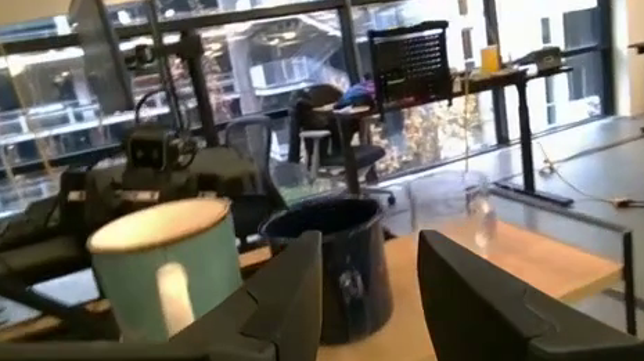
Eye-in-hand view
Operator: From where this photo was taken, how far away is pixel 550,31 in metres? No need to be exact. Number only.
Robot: 5.0
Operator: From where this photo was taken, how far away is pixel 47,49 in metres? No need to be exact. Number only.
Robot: 3.4
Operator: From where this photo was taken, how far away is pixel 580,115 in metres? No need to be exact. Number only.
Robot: 5.2
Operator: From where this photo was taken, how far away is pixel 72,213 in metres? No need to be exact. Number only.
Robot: 0.5
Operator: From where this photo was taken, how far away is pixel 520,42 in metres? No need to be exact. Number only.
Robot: 4.9
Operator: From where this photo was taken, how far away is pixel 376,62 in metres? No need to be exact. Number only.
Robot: 2.5
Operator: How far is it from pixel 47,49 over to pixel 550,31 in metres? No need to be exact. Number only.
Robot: 5.0
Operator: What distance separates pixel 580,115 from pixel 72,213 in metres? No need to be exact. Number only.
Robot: 5.8
